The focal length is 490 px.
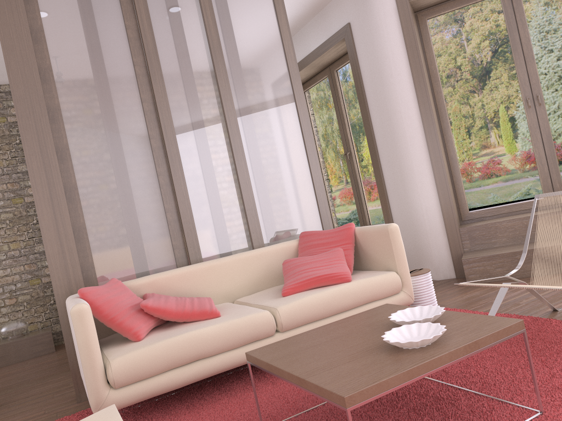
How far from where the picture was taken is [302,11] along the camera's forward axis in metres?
5.68

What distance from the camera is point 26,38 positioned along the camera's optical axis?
3.46 metres

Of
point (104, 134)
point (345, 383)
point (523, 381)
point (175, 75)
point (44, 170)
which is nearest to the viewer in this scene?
point (345, 383)

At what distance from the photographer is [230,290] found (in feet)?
12.1

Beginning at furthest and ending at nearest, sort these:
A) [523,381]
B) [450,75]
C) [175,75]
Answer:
[450,75]
[175,75]
[523,381]

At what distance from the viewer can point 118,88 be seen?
382cm

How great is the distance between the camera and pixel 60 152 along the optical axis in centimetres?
358

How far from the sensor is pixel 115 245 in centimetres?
369

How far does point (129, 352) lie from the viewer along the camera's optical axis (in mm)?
2612

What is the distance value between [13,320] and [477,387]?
5364 millimetres

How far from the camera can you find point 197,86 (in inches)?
160

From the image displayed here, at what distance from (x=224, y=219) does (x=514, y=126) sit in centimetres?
303

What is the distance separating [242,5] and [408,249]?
2936 mm

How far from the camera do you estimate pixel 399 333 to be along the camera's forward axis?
197cm

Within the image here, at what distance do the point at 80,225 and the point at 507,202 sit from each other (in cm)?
399

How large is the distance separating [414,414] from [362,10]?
14.0 feet

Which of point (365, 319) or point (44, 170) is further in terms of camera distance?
point (44, 170)

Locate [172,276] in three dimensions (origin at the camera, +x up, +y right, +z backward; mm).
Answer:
(-476, -781, -3506)

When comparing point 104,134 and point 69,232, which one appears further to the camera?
point 104,134

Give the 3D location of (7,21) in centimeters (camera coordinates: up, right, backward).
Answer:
(133, -192, -342)

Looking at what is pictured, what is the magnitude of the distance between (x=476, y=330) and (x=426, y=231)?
3.11 m

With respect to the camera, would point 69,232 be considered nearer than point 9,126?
Yes

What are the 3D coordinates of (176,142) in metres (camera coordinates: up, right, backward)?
(0.55, -0.84, -3.92)
